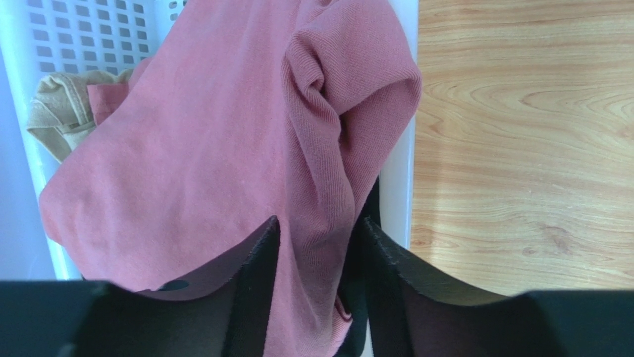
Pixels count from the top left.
Query: camera to the tan cloth located at (x=61, y=112) distance pls
Result: 0.218m
Query: camera to the point at (x=525, y=167) distance pls
Result: 0.215m
Query: camera to the dusty-pink t-shirt located at (x=200, y=142) distance pls
Result: 0.179m
Query: camera to the point at (x=426, y=252) distance pls
Result: 0.252m
Query: camera to the point at (x=373, y=226) distance pls
Result: 0.128m
